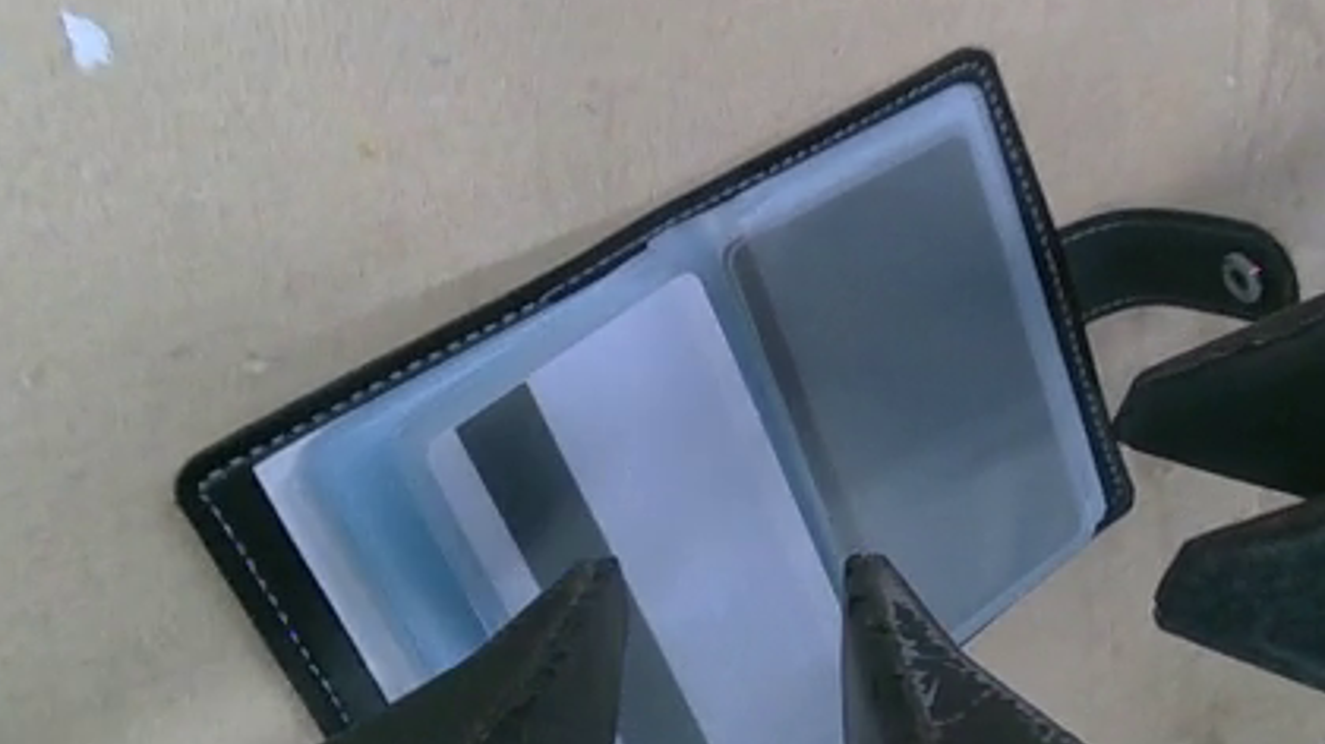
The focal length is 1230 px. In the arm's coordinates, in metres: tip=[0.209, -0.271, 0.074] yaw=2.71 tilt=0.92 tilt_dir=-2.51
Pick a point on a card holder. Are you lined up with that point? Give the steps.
Card holder: pixel (821, 364)
Where the gripper would land if lowered vertically: (588, 527)
Error right in the picture: about 0.045 m
Error up in the picture: about 0.023 m
Picture right, in the arm's axes = (cos(yaw), sin(yaw)) = (cos(2.71), sin(2.71)) = (-0.908, 0.418)
Picture up, in the arm's axes = (-sin(yaw), cos(yaw)) = (-0.418, -0.908)
Move = error right * picture right + error up * picture up = 0.045 * (-0.908, 0.418) + 0.023 * (-0.418, -0.908) = (-0.050, -0.002) m
Goal = tip + move = (0.209, -0.271) + (-0.050, -0.002) = (0.159, -0.273) m
Distance to move = sqrt((-0.050)^2 + (-0.002)^2) = 0.050 m
Lined up (within 0.02 m)? 0.050 >= 0.02, so no
